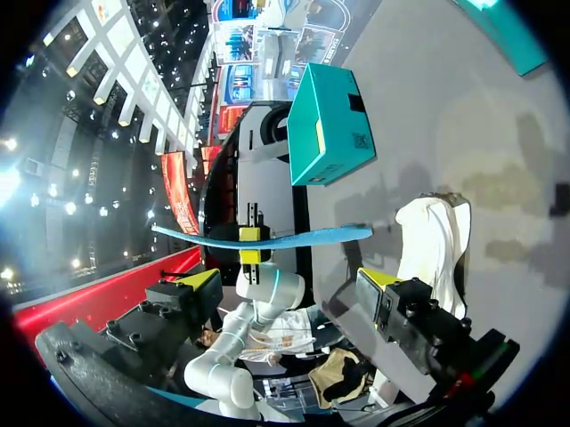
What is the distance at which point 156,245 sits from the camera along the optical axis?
517.7 cm

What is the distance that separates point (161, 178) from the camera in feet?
18.390

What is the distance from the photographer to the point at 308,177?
621 mm

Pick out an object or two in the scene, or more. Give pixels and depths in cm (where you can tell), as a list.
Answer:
- shoe (432, 241): 18.4 cm
- insole (321, 237)

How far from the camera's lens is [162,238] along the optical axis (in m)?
5.491

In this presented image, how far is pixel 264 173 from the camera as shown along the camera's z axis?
8.874 feet

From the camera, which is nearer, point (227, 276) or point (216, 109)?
point (227, 276)

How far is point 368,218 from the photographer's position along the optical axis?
48.1 cm

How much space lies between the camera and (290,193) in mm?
2811

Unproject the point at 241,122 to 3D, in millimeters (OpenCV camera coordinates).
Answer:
(-747, -1306, 2719)

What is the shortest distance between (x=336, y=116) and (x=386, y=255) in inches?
14.12

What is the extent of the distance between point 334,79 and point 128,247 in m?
6.294

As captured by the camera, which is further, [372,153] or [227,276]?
[227,276]

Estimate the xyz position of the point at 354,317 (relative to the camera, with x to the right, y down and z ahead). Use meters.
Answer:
(0.222, 0.385, 0.538)

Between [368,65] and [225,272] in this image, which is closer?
[368,65]

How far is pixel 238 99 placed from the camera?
19.688 ft

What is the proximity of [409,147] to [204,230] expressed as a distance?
2.660m

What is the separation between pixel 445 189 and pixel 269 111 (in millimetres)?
3063
